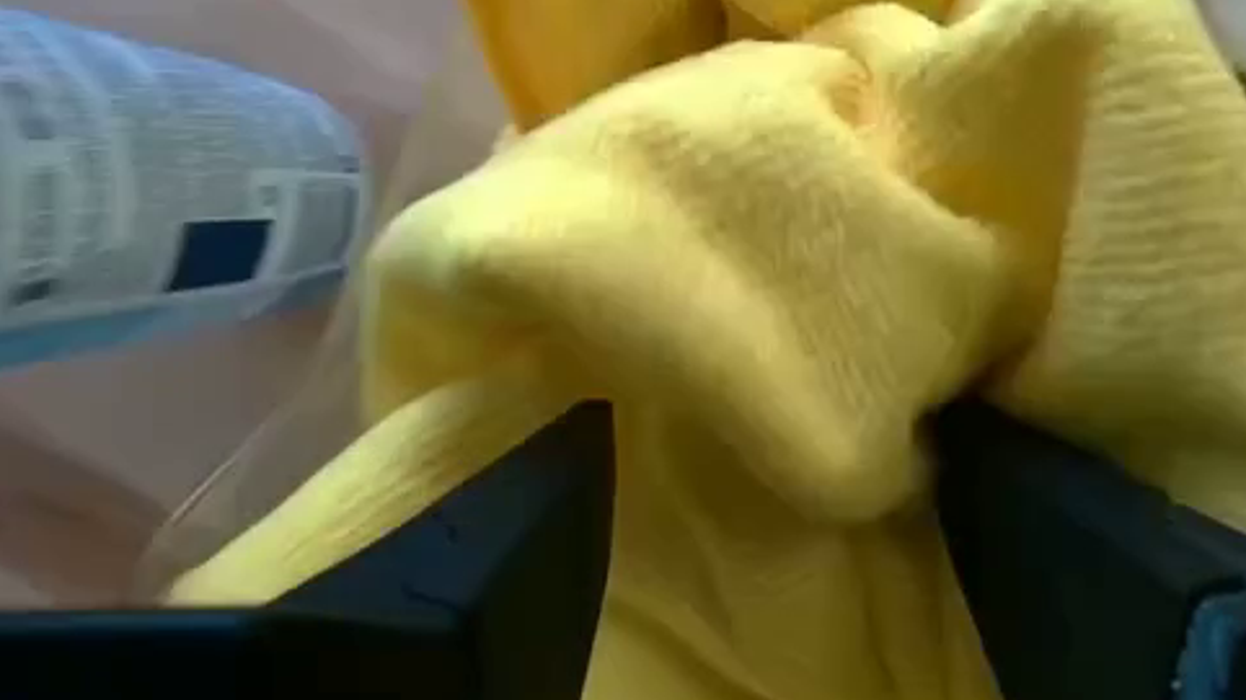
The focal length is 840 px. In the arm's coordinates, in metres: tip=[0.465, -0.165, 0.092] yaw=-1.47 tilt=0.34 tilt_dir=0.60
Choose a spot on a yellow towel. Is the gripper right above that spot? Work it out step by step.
Yellow towel: pixel (774, 406)
Where the gripper would land: (787, 435)
Gap right in the image ≈ 0.000 m
Gap up in the image ≈ 0.008 m
Image right, in the arm's axes = (cos(yaw), sin(yaw)) = (cos(-1.47), sin(-1.47)) = (0.101, -0.995)
Image up, in the arm's axes = (-sin(yaw), cos(yaw)) = (0.995, 0.101)
Move = gap right × image right + gap up × image up = 0.000 × (0.101, -0.995) + 0.008 × (0.995, 0.101) = (0.008, 0.001) m
Goal = tip + move = (0.465, -0.165) + (0.008, 0.001) = (0.473, -0.164) m
Distance to move = √(0.008² + 0.001²) = 0.008 m
Lined up (within 0.02 m)? 0.008 < 0.02, so yes
